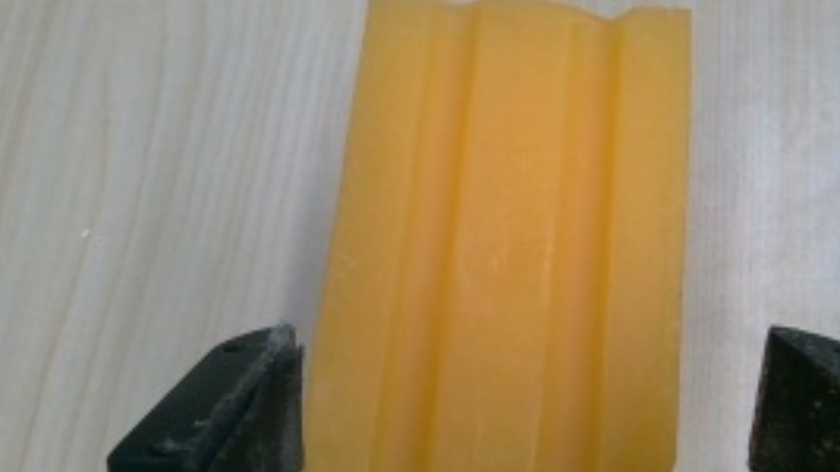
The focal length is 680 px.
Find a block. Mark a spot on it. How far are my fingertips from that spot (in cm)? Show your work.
Where the fingertips would meet: at (530, 366), depth ≈ 11.2 cm
Block: at (504, 250), depth ≈ 13.3 cm
Ahead = object depth − fingertip depth = 13.3 − 11.2 = 2.1 cm
Right of the fingertips ≈ -0.3 cm
Down from the fingertips ≈ -2.1 cm
Straight-line distance = √(ahead² + right² + down²) = √(2.1² + (-0.3)² + (-2.1)²) = 3.0 cm
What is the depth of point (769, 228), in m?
0.22
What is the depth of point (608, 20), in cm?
14.6
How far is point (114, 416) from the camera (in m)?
0.22
